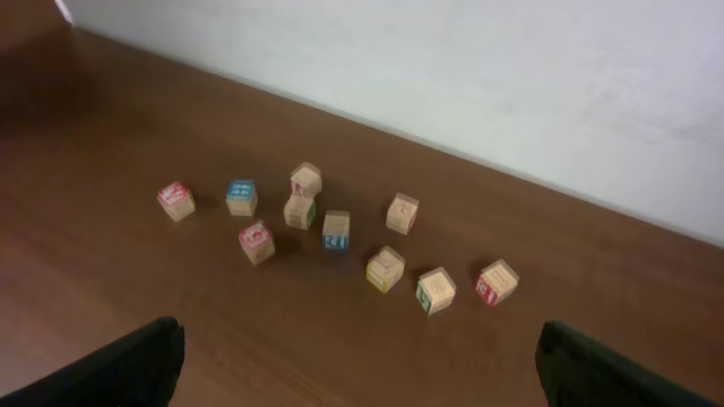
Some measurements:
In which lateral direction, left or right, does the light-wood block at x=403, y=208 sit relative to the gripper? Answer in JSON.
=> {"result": "right"}
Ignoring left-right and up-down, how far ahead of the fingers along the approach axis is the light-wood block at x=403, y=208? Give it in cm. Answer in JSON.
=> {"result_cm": 35.0}
